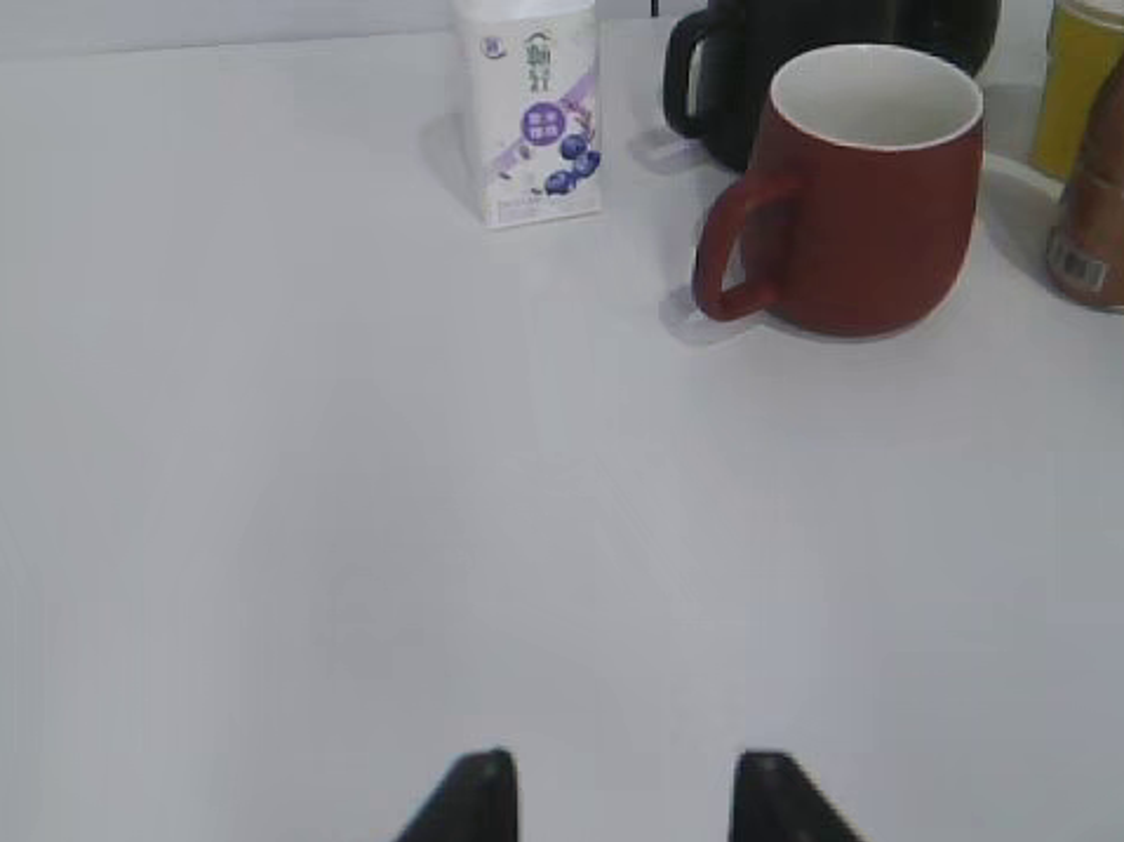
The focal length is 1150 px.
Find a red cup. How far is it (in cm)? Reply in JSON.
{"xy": [847, 212], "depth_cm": 41.5}
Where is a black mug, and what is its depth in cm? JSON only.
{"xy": [748, 36], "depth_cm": 50.3}
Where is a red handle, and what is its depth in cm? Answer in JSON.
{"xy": [765, 189], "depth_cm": 41.6}
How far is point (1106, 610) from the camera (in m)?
0.36
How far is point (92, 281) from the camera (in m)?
0.49
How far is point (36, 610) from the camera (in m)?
0.37
